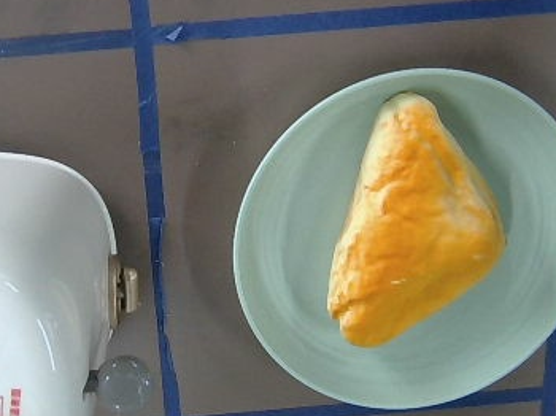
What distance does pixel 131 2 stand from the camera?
380mm

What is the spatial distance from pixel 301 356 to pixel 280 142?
0.133m

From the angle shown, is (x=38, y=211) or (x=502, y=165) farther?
(x=502, y=165)

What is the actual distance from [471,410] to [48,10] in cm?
35.3

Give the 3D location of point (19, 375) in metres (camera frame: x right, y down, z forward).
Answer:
(-0.093, 0.061, 0.258)

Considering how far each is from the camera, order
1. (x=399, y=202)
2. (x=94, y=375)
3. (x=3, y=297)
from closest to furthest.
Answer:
(x=3, y=297), (x=94, y=375), (x=399, y=202)

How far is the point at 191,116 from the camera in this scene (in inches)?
15.84

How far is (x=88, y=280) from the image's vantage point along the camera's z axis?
31.7 centimetres

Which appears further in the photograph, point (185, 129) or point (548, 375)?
point (548, 375)

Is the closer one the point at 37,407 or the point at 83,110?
the point at 37,407

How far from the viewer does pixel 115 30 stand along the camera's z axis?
0.383 metres

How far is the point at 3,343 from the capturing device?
0.255m

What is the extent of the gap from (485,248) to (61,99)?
23.9 centimetres

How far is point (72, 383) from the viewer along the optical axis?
27.2 centimetres

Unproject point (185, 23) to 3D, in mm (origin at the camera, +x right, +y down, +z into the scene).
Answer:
(-49, -98, 387)

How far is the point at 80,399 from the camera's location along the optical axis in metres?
0.278

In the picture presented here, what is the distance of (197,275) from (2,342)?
183 mm

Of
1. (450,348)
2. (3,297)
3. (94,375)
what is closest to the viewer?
(3,297)

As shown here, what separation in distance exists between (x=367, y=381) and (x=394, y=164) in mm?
141

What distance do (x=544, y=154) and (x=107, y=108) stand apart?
24.0 centimetres

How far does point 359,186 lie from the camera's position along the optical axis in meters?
0.404

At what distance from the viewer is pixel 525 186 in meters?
0.432

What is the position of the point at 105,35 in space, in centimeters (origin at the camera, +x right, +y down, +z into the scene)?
(-9.1, -9.2, 38.3)
